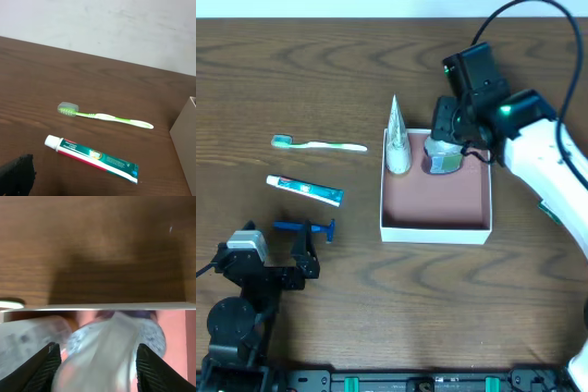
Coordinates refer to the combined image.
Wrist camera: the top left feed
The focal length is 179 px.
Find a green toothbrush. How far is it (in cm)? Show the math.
Position in the image: (103, 116)
Opposite edges: (57, 106), (147, 129)
Span in the image = √((147 − 57)² + (129 − 106)²) = 93 px
Physical span ≈ 18.0 cm
Depth = focal length × physical span ÷ span in the image = 179 × 18.0 ÷ 93 = 34.6 cm
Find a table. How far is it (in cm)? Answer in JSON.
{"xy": [98, 184], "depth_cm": 24.3}
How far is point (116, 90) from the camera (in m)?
0.449
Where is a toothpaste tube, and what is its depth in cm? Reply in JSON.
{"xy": [93, 158], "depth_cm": 25.7}
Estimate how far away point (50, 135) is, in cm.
27.0
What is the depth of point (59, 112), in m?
0.338
